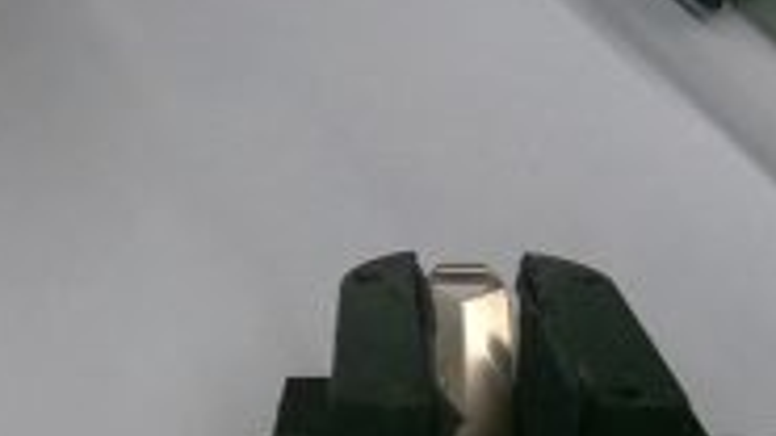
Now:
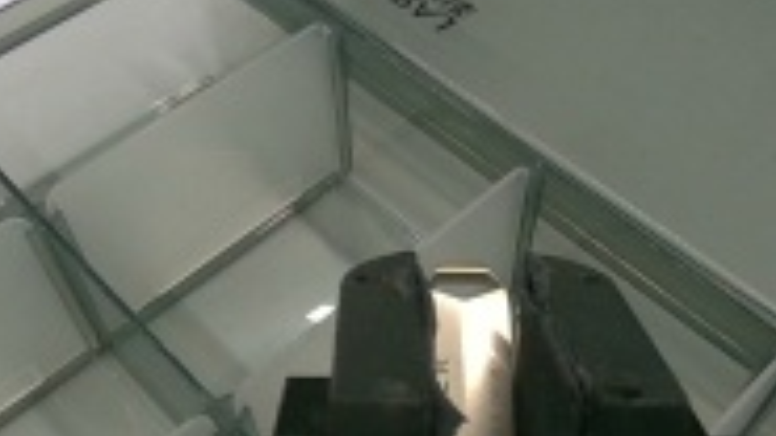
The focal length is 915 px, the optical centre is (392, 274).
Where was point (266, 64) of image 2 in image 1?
out of view
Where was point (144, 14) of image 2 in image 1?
out of view
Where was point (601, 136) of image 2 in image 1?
out of view
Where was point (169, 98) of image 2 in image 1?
out of view
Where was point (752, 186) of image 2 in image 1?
out of view
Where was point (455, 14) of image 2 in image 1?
out of view
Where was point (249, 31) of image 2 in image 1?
out of view
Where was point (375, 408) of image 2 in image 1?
on the gripper
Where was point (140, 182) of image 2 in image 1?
out of view
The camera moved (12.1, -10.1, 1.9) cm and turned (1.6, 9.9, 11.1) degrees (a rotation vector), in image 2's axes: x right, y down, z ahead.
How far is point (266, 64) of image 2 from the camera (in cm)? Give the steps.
In image 1: out of view, so can't triangulate
Depth ≈ 16.1 cm
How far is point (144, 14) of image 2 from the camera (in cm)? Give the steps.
In image 1: out of view, so can't triangulate
Depth ≈ 19.0 cm
